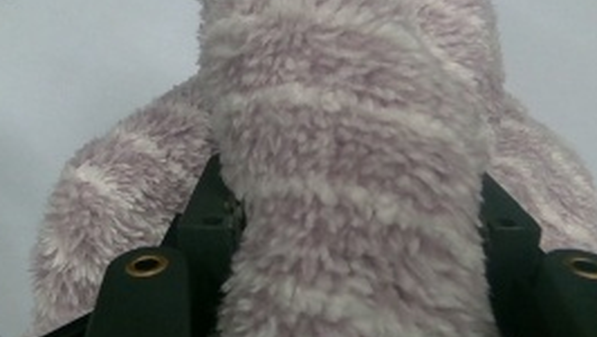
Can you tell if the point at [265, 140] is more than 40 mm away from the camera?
Yep.
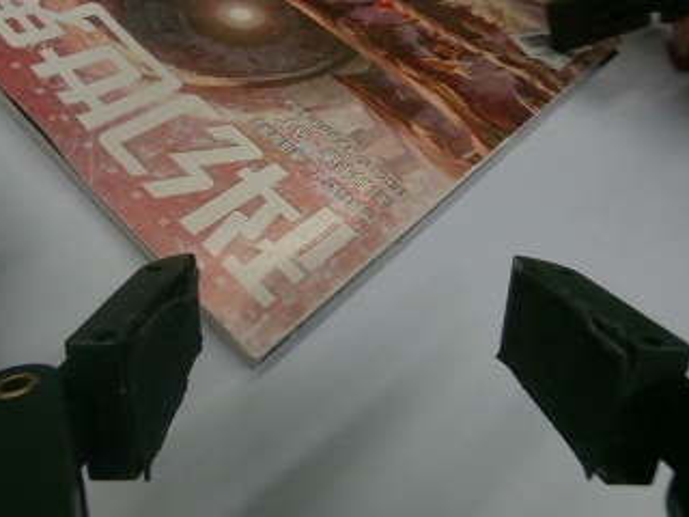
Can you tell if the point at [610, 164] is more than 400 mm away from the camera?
Nope.
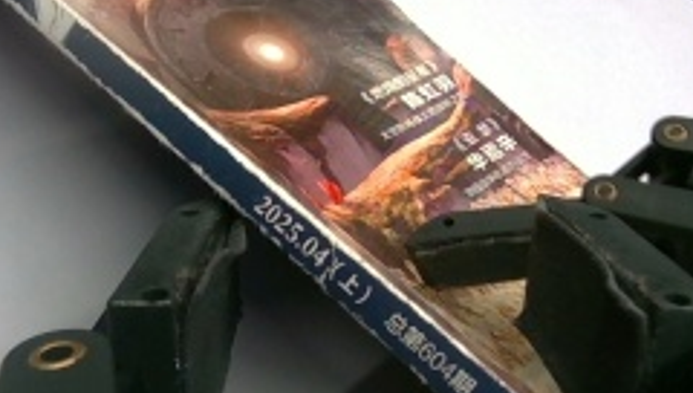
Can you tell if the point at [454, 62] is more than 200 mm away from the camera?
Yep.
